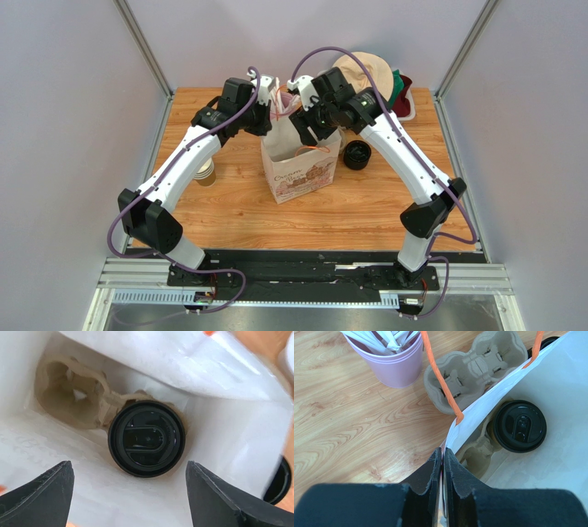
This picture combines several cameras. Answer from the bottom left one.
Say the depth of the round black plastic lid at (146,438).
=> 11.8 inches
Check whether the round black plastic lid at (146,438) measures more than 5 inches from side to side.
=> No
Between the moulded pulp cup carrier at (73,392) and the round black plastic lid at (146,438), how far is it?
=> 6.2 inches
